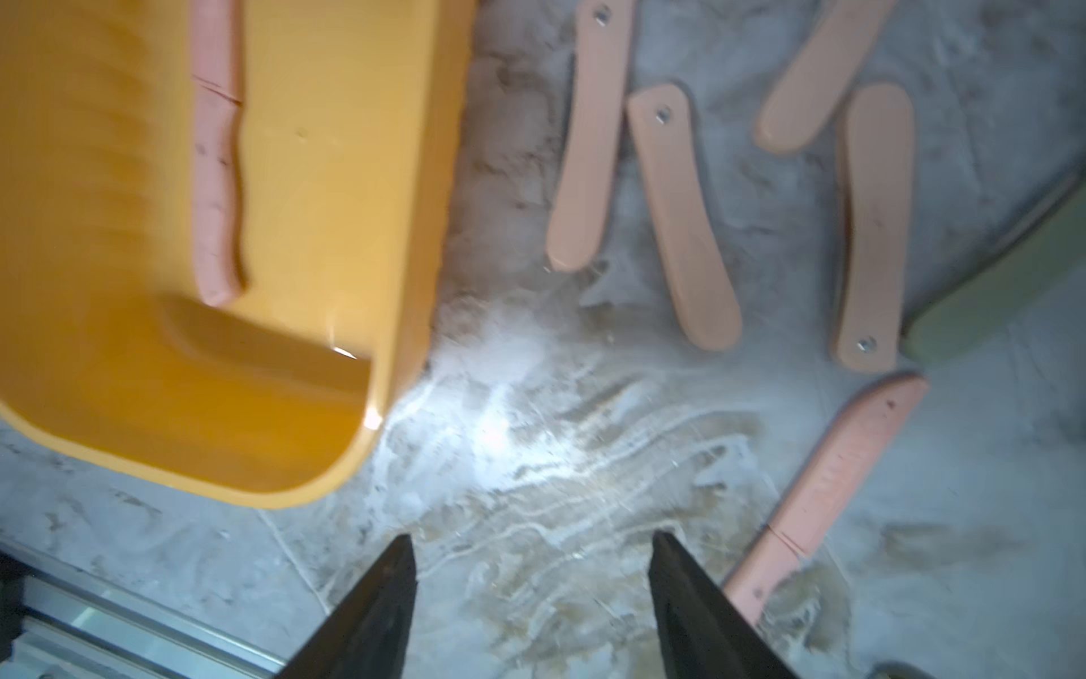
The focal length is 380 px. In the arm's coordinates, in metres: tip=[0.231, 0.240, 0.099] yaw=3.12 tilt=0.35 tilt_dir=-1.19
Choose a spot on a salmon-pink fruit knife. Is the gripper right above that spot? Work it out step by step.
Salmon-pink fruit knife: pixel (865, 428)
Spot straight below the gripper: (564, 426)
Gap right in the image ≈ 0.127 m
Gap up in the image ≈ 0.007 m
Image right, in the arm's axes = (cos(yaw), sin(yaw)) = (cos(3.12), sin(3.12)) = (-1.000, 0.022)
Image up, in the arm's axes = (-sin(yaw), cos(yaw)) = (-0.022, -1.000)
Move = gap right · image right + gap up · image up = 0.127 · (-1.000, 0.022) + 0.007 · (-0.022, -1.000) = (-0.127, -0.004) m
Target = tip + move = (0.231, 0.240) + (-0.127, -0.004) = (0.104, 0.236) m
Length of the move = √((-0.127)² + (-0.004)²) = 0.127 m
Lined up (within 0.02 m)? 0.127 ≥ 0.02, so no
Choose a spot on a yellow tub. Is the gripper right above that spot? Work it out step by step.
Yellow tub: pixel (235, 404)
Spot straight below the gripper: (564, 426)
Gap right in the image ≈ -0.137 m
Gap up in the image ≈ 0.014 m
Image right, in the arm's axes = (cos(yaw), sin(yaw)) = (cos(3.12), sin(3.12)) = (-1.000, 0.022)
Image up, in the arm's axes = (-sin(yaw), cos(yaw)) = (-0.022, -1.000)
Move = gap right · image right + gap up · image up = -0.137 · (-1.000, 0.022) + 0.014 · (-0.022, -1.000) = (0.137, -0.017) m
Target = tip + move = (0.231, 0.240) + (0.137, -0.017) = (0.368, 0.223) m
Length of the move = √(0.137² + (-0.017)²) = 0.138 m
Lined up (within 0.02 m)? 0.138 ≥ 0.02, so no
